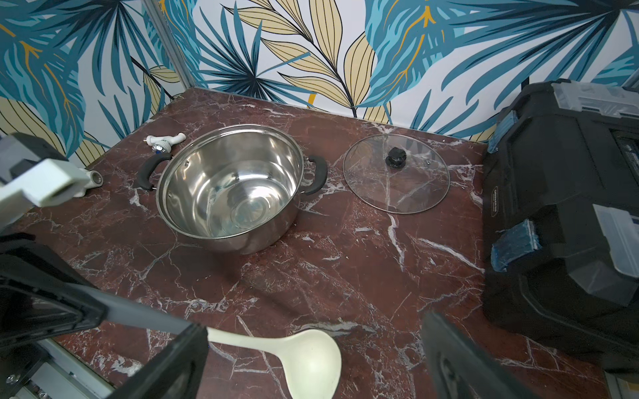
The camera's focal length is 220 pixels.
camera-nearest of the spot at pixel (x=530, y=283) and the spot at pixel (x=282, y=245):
spot at pixel (x=530, y=283)
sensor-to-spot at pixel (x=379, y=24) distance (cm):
52
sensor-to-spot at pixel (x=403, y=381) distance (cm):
31
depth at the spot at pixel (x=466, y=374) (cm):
7
